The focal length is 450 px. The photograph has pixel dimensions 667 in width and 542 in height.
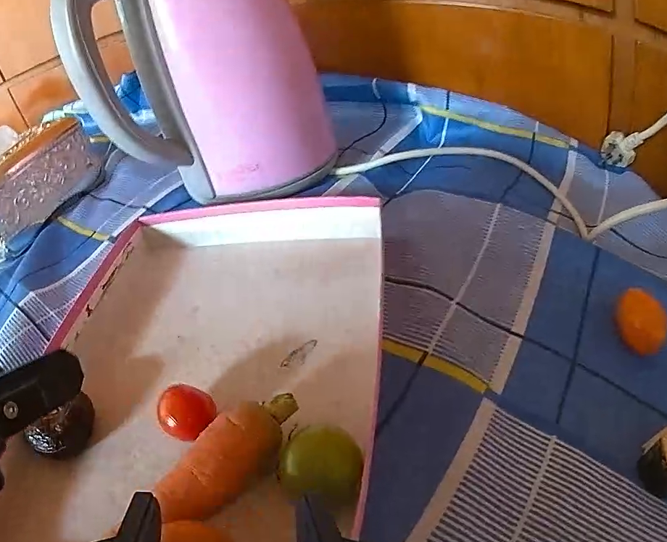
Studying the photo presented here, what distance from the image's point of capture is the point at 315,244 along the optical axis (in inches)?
11.97

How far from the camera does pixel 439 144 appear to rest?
1.429 feet

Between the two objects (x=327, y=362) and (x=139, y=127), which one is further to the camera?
(x=139, y=127)

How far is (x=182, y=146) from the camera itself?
0.33 metres

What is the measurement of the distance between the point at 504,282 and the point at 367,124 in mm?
258

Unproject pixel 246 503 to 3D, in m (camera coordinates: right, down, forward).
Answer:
(-0.035, 0.098, 0.169)

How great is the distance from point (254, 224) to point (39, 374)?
8.41 inches

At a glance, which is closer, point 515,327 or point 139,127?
point 515,327

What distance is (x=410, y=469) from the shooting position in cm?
18.0

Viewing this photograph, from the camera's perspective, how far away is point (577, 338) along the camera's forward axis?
9.25 inches

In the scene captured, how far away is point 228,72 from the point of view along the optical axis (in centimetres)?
29.6

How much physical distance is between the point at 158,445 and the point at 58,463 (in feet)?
0.20

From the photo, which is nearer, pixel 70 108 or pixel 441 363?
pixel 441 363

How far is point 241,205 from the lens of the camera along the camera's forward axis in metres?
0.31

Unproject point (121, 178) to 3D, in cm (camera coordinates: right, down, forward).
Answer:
(-23.6, -11.8, 47.2)

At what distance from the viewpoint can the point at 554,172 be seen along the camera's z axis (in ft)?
1.24

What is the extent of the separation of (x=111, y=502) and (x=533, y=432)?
0.688 feet
